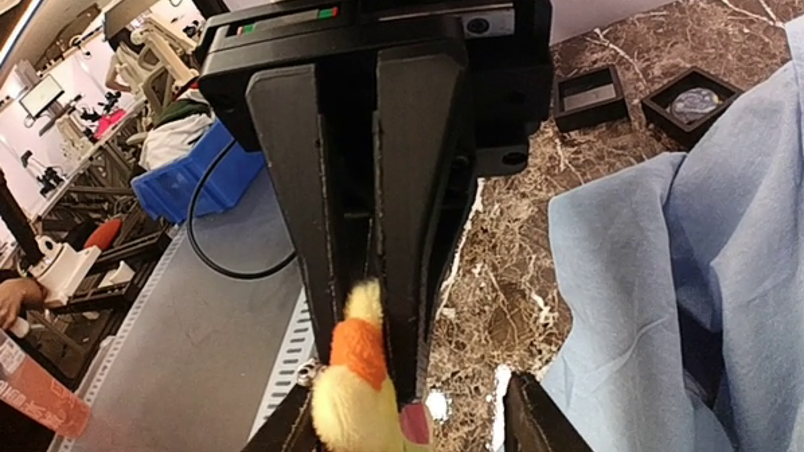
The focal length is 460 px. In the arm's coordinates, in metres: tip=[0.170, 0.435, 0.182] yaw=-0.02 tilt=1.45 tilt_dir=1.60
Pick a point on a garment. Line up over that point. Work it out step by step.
Garment: pixel (736, 233)
Spot straight below the gripper: (420, 393)
Offset right in the picture ≈ 0.111 m
Offset up in the picture ≈ 0.064 m
Picture right, in the arm's axes = (cos(yaw), sin(yaw)) = (cos(-0.02), sin(-0.02)) = (1.000, -0.020)
Picture up, in the arm's axes = (-sin(yaw), cos(yaw)) = (0.020, 1.000)
Move = offset right × picture right + offset up × picture up = 0.111 × (1.000, -0.020) + 0.064 × (0.020, 1.000) = (0.112, 0.062) m
Goal = tip + move = (0.170, 0.435) + (0.112, 0.062) = (0.282, 0.497) m
Distance to move = √(0.112² + 0.062²) = 0.128 m
Lined up before the move (within 0.02 m)? 0.128 ≥ 0.02, so no
